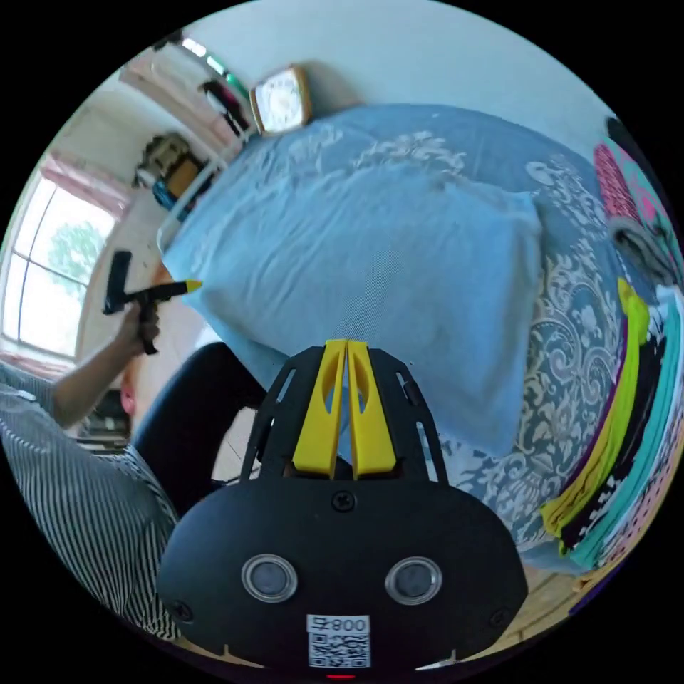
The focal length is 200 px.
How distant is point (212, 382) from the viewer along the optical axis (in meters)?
0.40

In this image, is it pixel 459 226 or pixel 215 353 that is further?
pixel 215 353

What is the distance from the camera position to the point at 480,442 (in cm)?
21.1

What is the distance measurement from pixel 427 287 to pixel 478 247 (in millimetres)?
123

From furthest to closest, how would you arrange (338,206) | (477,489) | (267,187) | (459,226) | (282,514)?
(267,187)
(338,206)
(459,226)
(477,489)
(282,514)

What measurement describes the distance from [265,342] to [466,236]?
0.41m

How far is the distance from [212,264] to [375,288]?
0.55 metres

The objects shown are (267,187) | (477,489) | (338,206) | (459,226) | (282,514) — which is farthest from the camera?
(267,187)

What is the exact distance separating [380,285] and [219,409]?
0.45m

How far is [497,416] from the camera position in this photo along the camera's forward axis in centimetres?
20.8

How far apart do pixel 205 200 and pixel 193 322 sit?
1282mm

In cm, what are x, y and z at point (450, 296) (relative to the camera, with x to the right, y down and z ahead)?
(16.1, -7.8, 27.3)

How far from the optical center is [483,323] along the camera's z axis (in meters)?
0.25

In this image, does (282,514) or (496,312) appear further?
(496,312)

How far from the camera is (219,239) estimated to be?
551 millimetres

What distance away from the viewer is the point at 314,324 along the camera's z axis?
0.34m

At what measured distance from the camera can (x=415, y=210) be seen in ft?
1.03

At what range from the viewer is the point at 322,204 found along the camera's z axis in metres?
0.40

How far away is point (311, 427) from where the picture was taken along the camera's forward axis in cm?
7.0

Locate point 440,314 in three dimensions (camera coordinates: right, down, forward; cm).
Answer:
(14.3, -5.0, 27.4)

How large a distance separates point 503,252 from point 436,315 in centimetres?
16.5

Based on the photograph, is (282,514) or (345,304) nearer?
(282,514)

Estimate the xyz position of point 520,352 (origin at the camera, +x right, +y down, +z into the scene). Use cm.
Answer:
(24.5, 0.5, 21.3)
